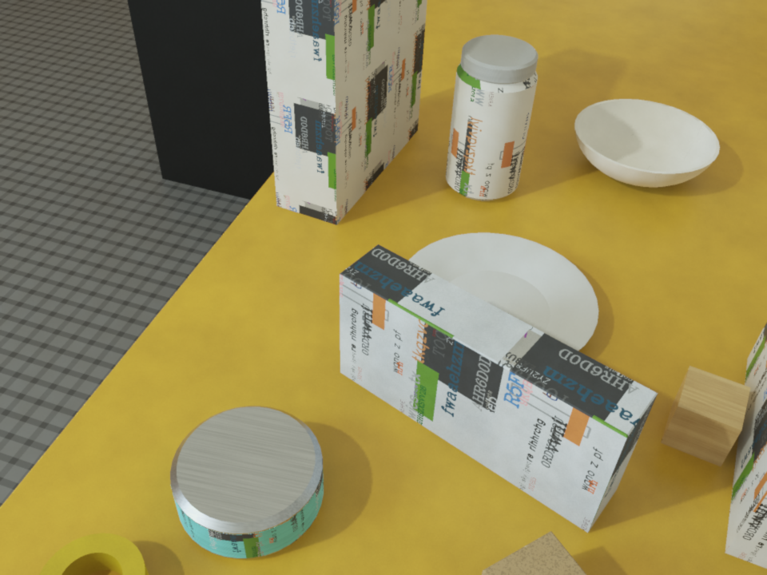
Input: In this image, is the jar @ (490, 116) over 19 inches away from the camera?
Output: yes
Input: In this image, is the can @ (248, 481) over 40 inches away from the camera?
Output: no
Input: In this image, is the box @ (490, 384) over 8 inches away from the camera?
Output: yes
Input: In this image, is the bowl @ (645, 142) over 70 inches away from the camera?
Output: no
Input: In this image, is the surface at (363, 125) over 10 inches away from the camera?
Output: yes
Input: In this image, is the surface at (698, 439) over 9 inches away from the camera?
Output: yes
